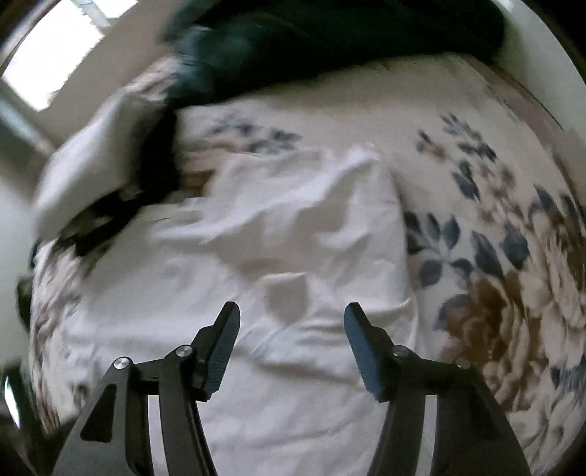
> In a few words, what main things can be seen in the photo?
White cloth, patterned fabric, black gripper fingers, dark item
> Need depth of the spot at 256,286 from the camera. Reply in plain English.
About 22.8cm.
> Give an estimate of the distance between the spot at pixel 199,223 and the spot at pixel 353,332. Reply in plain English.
Roughly 24.8cm in a straight line.
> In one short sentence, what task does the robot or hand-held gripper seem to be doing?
It seems to be handling or folding a piece of white cloth.
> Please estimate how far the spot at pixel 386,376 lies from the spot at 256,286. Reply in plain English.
About 17.9cm apart.
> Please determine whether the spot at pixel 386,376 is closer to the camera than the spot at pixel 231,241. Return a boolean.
True
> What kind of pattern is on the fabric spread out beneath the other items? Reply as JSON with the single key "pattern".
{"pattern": "floral"}
